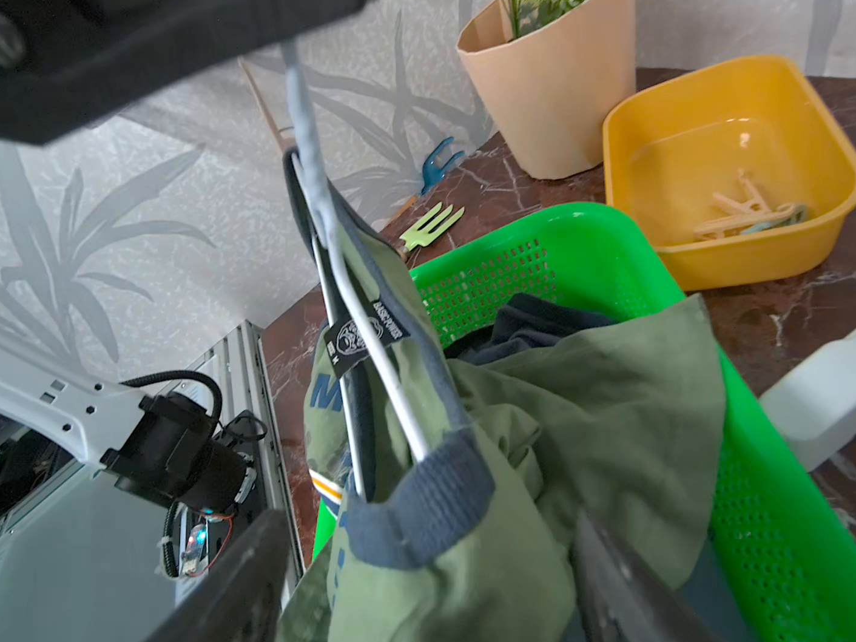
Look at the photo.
Prompt: How far is the flower pot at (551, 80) from me, looking through this camera? A rough figure will do.
Response: Maybe 43 cm.

Prompt: With respect to the gripper, is the flower pot located on the left or on the right?
Response: I'd say right.

Prompt: In the eye-in-hand camera, how far vertically is the flower pot from the gripper's approach line? A rough figure will do.
Response: About 8 cm up.

